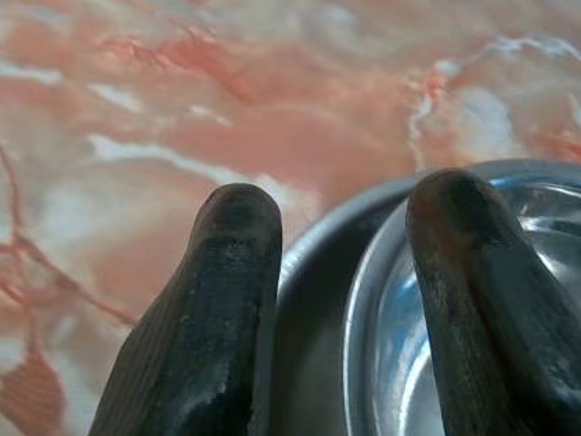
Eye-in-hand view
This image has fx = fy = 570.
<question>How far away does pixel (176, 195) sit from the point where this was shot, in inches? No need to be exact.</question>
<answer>8 inches</answer>
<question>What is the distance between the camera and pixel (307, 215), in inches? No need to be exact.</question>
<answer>8 inches</answer>
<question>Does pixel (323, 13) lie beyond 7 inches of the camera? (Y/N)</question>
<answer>Y</answer>
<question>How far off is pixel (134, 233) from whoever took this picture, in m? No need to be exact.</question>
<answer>0.18 meters</answer>
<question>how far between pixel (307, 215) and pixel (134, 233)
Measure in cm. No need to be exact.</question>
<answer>6 centimeters</answer>
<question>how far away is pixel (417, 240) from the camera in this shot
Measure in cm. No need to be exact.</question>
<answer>10 centimeters</answer>
